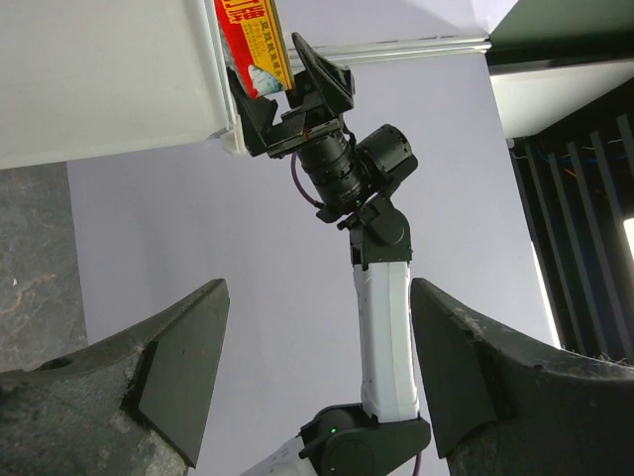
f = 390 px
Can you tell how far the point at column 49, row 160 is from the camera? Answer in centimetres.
Estimated at 31.5 cm.
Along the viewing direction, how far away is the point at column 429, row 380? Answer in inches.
I'd say 4.7 in.
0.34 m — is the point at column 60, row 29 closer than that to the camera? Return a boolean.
True
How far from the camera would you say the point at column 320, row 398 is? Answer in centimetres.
That's 73.5 cm.
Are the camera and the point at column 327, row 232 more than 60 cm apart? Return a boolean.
True
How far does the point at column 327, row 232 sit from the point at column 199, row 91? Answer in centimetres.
About 54.6 cm.
